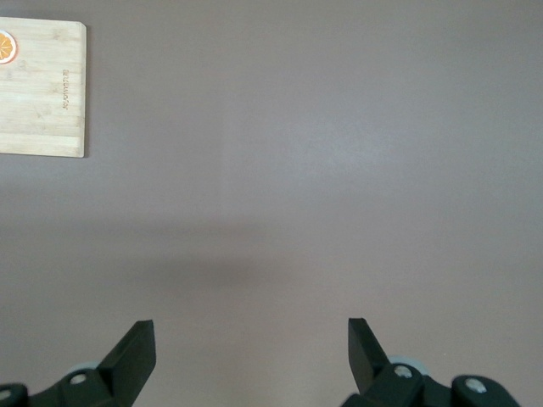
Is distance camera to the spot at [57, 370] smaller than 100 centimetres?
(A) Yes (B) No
(A)
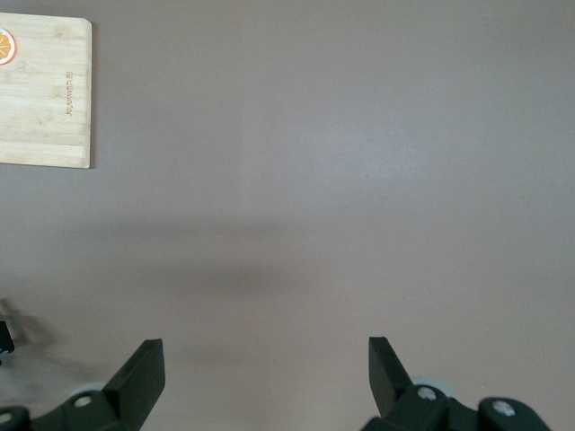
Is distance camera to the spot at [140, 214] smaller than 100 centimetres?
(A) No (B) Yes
(B)
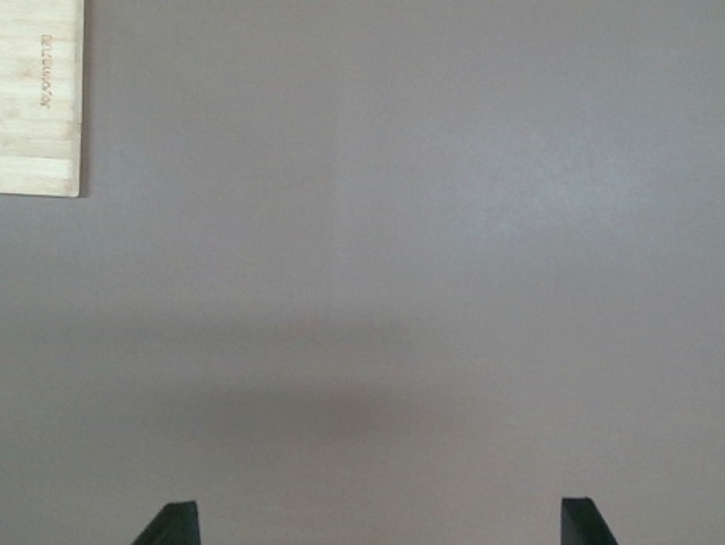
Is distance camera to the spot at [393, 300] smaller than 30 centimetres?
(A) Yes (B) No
(B)
